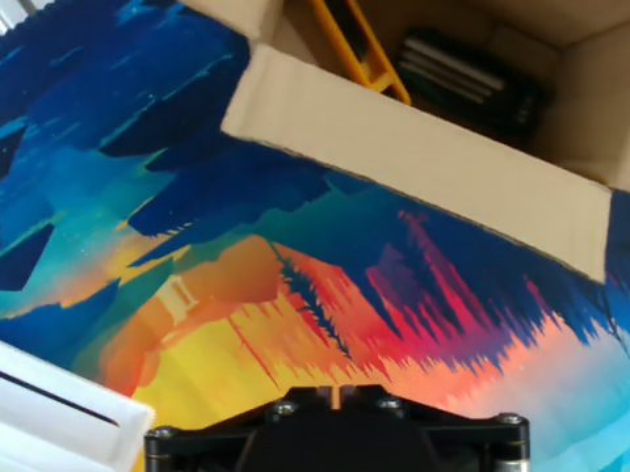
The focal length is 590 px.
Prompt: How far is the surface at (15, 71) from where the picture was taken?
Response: around 0.427 meters

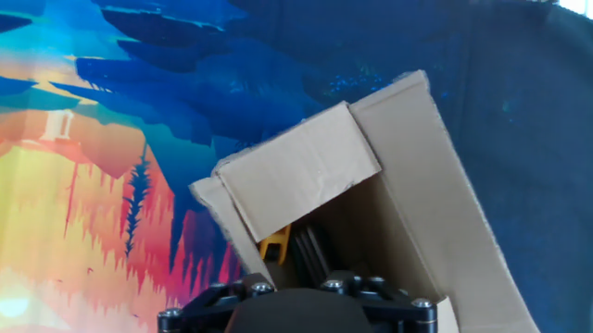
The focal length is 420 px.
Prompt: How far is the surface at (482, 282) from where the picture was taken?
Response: around 0.285 meters

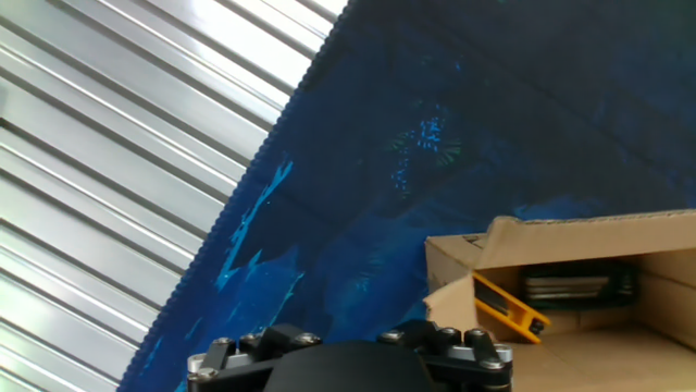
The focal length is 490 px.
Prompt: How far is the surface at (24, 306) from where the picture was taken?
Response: around 0.453 meters

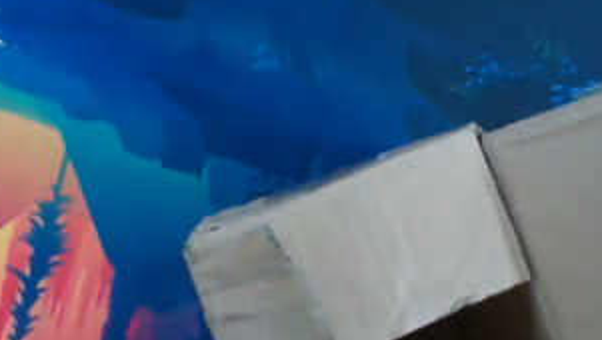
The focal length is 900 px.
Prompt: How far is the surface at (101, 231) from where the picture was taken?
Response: around 0.436 meters

